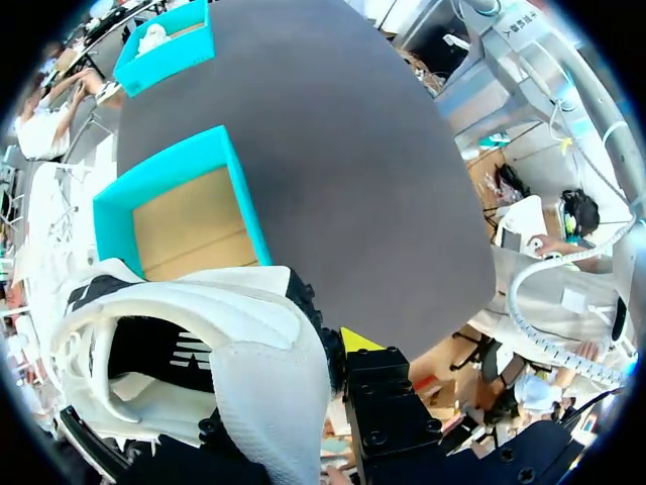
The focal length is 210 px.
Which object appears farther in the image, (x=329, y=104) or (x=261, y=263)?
(x=329, y=104)

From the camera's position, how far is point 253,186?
409mm

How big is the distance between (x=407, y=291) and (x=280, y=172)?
39.3 cm

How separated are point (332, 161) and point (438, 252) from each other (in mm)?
347

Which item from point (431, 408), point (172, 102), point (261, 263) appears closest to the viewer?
point (261, 263)

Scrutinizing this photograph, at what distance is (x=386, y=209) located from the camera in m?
0.466

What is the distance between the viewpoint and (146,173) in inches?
10.31

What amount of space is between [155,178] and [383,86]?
635mm

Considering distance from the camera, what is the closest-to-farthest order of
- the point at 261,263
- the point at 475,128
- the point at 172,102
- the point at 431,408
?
the point at 261,263 < the point at 172,102 < the point at 475,128 < the point at 431,408

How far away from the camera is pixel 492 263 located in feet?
1.789

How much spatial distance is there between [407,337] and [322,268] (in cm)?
28.3

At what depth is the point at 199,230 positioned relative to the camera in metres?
0.380

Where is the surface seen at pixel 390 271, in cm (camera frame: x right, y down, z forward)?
(15.5, 5.4, 46.3)

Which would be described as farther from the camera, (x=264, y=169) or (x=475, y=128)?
(x=475, y=128)

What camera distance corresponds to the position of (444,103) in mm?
707

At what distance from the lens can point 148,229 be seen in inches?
13.92

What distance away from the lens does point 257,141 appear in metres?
0.412

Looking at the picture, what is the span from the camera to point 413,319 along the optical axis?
47.4cm

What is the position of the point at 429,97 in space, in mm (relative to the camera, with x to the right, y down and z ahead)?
(367, -508, 522)

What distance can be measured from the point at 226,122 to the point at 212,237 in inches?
10.61

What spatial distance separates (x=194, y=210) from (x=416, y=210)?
0.505 metres

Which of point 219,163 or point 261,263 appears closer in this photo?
point 261,263

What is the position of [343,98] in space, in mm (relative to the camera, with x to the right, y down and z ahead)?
(58, -388, 457)
